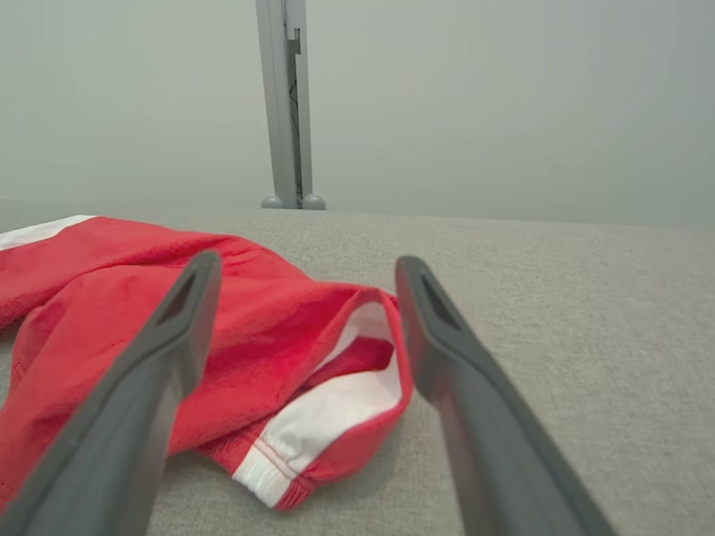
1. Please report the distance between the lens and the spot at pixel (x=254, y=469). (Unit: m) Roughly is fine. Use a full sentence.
The photo places the spot at pixel (x=254, y=469) at a depth of 0.18 m.
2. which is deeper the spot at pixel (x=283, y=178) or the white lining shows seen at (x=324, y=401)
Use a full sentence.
Of the two, the spot at pixel (x=283, y=178) and the white lining shows seen at (x=324, y=401), the farther is the spot at pixel (x=283, y=178).
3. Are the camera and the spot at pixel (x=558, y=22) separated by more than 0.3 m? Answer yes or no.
Yes
